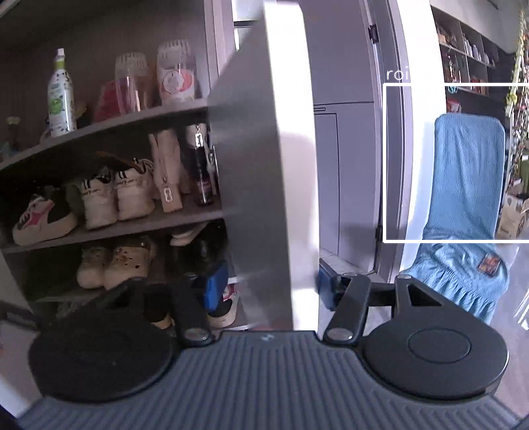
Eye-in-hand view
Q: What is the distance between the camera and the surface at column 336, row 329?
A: 2.4 inches
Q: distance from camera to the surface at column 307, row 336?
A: 2.4 inches
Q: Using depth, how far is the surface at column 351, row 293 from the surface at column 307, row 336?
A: 1.1 inches
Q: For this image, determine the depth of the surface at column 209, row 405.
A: 1.5 inches
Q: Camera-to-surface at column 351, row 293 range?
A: 3.1 inches
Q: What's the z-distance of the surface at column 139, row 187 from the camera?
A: 19.7 inches
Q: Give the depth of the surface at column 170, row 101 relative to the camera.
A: 17.4 inches
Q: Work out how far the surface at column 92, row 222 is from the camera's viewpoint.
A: 18.3 inches
